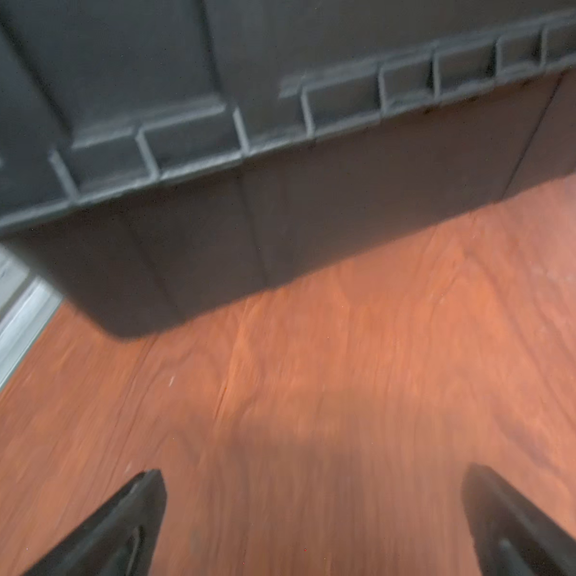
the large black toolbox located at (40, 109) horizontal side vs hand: left
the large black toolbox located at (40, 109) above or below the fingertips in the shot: above
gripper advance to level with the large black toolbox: 0.041 metres
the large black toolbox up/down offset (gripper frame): 0.091 metres up
